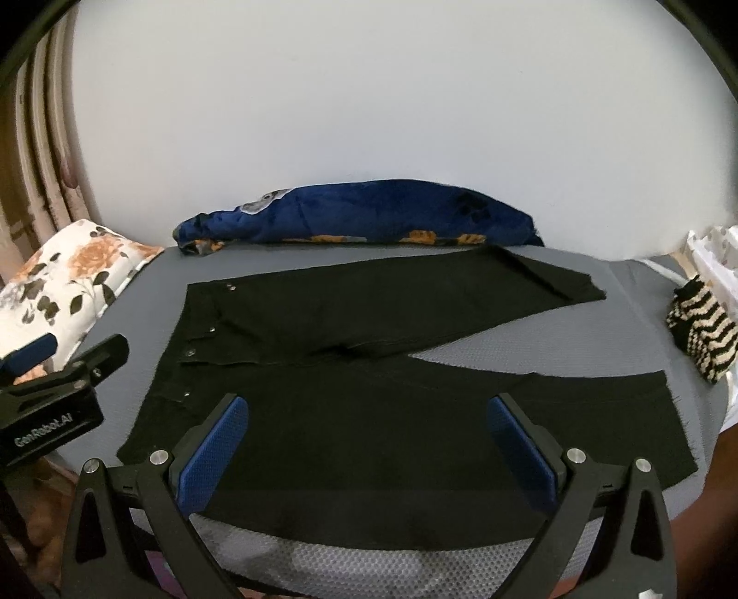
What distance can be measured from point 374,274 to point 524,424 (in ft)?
1.403

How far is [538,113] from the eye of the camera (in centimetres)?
41.6

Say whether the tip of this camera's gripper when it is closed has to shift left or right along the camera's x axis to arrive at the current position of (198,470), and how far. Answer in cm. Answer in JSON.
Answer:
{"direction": "left", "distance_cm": 5.4}

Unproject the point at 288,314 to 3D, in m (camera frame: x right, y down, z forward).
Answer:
(-0.122, 0.000, 0.433)

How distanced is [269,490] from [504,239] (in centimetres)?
60.2

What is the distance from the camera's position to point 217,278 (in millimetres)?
541

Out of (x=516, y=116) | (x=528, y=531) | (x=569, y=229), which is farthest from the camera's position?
(x=569, y=229)

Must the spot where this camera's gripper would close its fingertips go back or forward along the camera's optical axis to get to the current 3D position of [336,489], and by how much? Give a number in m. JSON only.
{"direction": "forward", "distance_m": 0.110}

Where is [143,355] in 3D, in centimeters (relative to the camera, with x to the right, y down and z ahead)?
(-39.7, 7.3, 38.9)

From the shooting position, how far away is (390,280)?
48.4 cm

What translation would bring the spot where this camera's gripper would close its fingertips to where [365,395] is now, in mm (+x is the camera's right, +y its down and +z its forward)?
(-3, 54, 184)

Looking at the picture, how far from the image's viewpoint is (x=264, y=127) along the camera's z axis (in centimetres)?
51.9

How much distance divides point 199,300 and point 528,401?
0.548 m

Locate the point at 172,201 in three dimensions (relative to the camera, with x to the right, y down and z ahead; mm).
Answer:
(-570, -334, 647)

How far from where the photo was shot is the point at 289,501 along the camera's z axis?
0.229 m

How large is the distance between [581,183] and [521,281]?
348mm

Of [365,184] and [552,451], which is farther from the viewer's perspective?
[365,184]

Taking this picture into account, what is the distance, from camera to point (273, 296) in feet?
1.522

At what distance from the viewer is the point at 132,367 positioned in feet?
1.209

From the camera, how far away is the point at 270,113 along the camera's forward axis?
495mm

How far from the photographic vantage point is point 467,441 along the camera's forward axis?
0.874ft

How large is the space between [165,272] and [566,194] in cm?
101.2

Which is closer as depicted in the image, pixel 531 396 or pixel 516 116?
pixel 531 396

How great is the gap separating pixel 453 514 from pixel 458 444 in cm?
7.6

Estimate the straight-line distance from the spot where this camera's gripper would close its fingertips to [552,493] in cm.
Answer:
9.1

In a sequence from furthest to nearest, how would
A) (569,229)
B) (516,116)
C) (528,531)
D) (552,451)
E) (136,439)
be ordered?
(569,229)
(516,116)
(136,439)
(528,531)
(552,451)

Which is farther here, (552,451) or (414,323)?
(414,323)
